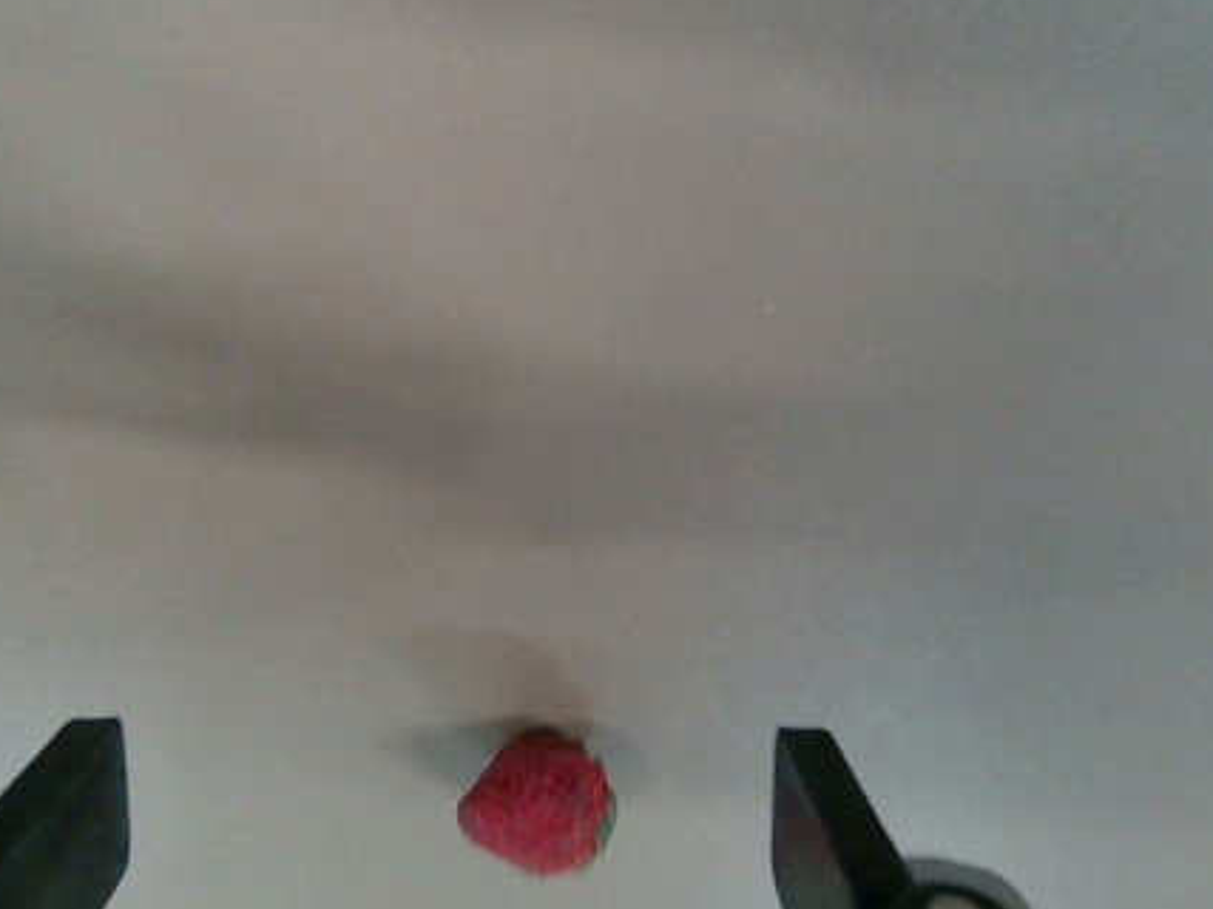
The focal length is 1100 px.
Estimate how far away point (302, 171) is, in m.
0.191
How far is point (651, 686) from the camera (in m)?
0.263
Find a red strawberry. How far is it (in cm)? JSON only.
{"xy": [541, 802], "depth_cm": 25.3}
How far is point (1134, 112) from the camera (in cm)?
18.9
